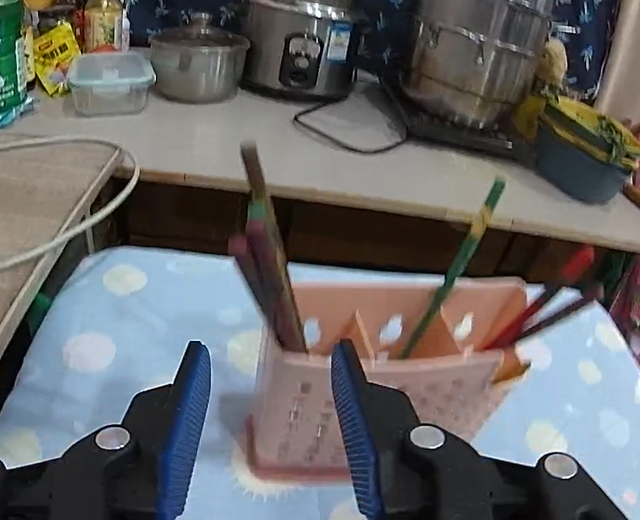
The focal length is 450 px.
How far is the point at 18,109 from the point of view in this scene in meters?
0.591

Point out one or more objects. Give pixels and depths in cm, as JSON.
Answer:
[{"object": "counter", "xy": [210, 139], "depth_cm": 65.5}, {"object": "pink plastic utensil holder", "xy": [429, 385], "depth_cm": 25.5}, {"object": "rice cooker", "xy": [305, 36], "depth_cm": 74.8}, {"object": "steamer pot", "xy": [482, 36], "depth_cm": 67.3}]

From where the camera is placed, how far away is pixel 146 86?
0.662 metres

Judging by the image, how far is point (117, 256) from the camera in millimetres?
474

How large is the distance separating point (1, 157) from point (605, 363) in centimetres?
80.2

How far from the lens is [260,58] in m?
0.789

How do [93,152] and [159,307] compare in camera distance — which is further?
[93,152]

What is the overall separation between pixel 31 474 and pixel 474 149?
866 millimetres

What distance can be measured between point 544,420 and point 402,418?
1.282 feet

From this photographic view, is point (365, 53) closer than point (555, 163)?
No

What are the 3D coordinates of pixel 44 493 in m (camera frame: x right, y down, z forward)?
(-0.047, 0.042, 0.061)

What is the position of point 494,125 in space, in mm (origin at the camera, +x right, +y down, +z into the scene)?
(346, -254, 810)

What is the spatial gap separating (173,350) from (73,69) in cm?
55.9

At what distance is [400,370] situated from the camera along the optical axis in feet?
0.767

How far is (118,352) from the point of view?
1.210ft

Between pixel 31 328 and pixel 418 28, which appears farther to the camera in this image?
pixel 418 28

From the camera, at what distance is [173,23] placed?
101.0cm

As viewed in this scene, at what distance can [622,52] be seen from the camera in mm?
898
